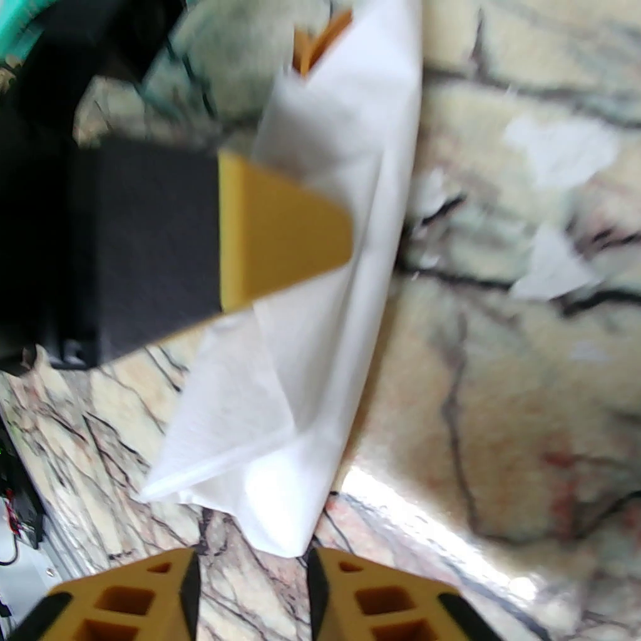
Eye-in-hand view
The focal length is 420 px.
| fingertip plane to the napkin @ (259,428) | 38 mm |
